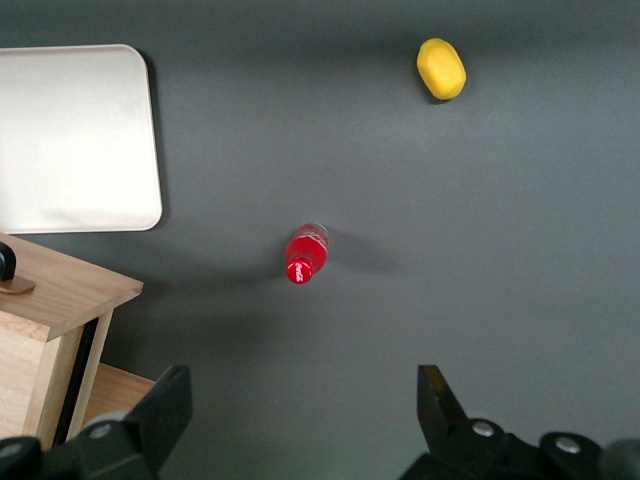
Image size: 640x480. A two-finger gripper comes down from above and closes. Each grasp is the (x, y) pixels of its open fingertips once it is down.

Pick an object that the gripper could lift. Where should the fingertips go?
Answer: [[407, 73], [469, 68]]

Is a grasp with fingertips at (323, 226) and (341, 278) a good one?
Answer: No

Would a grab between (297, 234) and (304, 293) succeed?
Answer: Yes

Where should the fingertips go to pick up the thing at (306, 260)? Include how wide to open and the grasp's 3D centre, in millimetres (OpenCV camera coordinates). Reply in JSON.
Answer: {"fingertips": [[281, 253], [327, 266]], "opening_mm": 55, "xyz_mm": [-24, 23, 444]}

